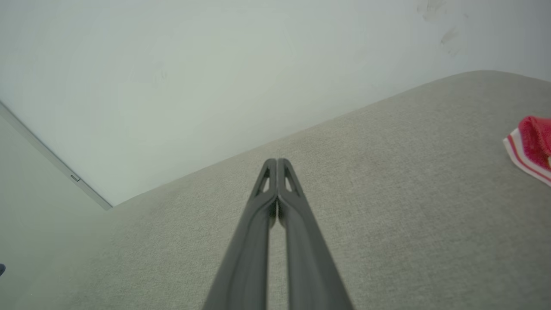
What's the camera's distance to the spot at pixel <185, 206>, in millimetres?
Around 406 millimetres.
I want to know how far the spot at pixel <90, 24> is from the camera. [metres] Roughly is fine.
Around 0.59 metres.
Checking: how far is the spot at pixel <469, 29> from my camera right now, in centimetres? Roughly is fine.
Around 51 centimetres.
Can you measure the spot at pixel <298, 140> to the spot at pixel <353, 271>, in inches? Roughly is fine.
Around 11 inches.
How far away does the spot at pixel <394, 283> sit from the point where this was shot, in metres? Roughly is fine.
Around 0.17 metres.
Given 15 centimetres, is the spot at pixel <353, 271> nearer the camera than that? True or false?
False.
